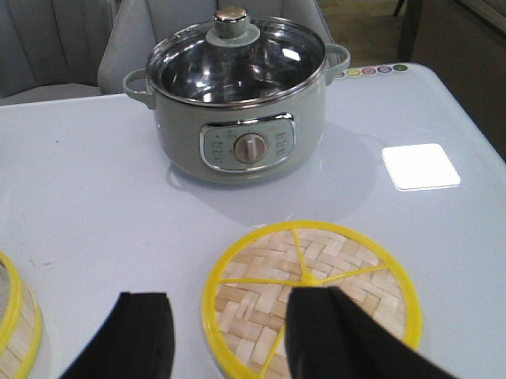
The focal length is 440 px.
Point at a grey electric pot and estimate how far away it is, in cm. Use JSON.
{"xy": [234, 139], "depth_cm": 52.9}
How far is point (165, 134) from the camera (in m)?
0.589
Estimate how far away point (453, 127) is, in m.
0.668
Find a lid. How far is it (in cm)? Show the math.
Location: (252, 53)
Edges: (148, 62), (324, 51)
Apparent size = √((324 − 148)² + (62 − 51)²) = 176 px
Actual size ≈ 23.5 cm
Distance = focal length × actual size / apparent size = 440 × 23.5 / 176 = 58.8 cm
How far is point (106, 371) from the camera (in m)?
0.080
